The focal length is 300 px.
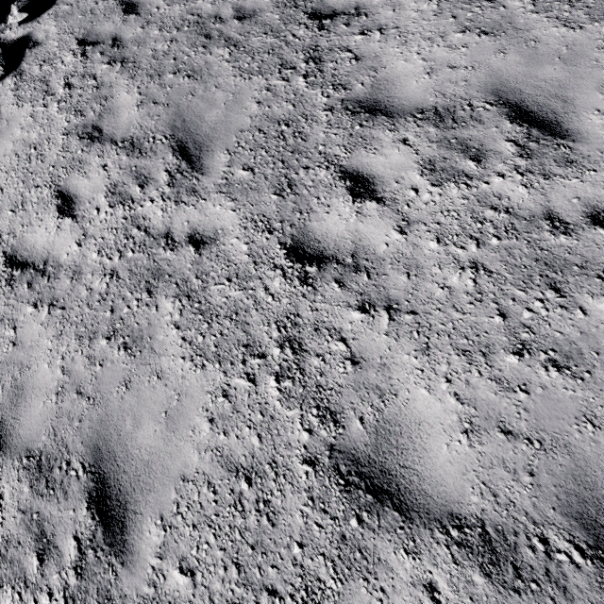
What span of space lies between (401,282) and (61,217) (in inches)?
185

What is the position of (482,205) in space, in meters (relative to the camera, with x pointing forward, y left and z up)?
(3.05, -1.83, 0.98)

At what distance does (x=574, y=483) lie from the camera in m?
2.13

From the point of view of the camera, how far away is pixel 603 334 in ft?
7.94

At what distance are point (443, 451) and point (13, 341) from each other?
4.95 m

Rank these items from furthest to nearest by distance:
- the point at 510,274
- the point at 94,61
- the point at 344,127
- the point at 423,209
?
the point at 94,61 > the point at 344,127 > the point at 423,209 > the point at 510,274

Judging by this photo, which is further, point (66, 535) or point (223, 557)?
point (66, 535)

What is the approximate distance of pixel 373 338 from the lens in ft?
9.29

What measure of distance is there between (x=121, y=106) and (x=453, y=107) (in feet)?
15.7

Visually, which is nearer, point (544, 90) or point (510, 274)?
point (510, 274)

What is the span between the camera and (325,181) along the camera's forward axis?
3.61 meters

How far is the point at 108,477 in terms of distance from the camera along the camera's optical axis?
9.61 ft

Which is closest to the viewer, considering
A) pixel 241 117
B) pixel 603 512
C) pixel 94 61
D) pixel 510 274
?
pixel 603 512

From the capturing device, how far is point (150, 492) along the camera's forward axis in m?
2.80

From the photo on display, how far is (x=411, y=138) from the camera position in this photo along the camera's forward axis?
3.53m

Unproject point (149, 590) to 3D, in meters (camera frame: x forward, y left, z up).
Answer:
(2.53, 1.27, -2.41)

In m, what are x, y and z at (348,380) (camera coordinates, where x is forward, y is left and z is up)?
(2.76, -0.43, -0.72)

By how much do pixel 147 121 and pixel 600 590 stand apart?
664cm

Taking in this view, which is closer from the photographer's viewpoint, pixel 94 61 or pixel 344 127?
pixel 344 127

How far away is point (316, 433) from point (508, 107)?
4.04 m

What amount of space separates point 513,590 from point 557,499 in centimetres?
66

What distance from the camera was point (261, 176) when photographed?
12.5 ft

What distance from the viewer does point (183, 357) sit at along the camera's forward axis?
321cm
